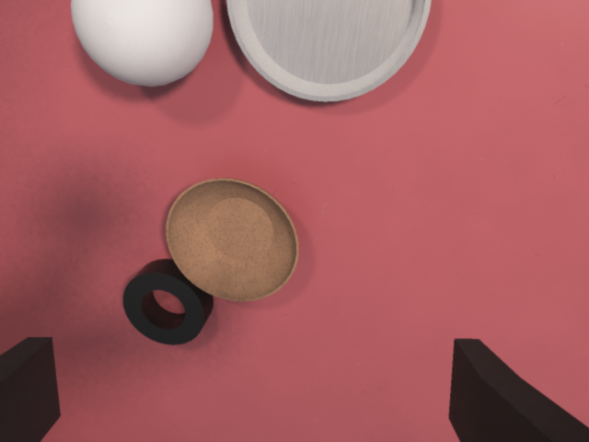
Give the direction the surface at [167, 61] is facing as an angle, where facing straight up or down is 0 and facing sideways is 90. 51 deg
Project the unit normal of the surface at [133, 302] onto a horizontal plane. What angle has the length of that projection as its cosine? 90 deg
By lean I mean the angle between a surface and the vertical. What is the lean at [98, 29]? 77 deg
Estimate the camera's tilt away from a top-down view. 27 deg
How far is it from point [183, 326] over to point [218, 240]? 0.07 m
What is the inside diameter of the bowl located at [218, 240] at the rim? 0.08 m
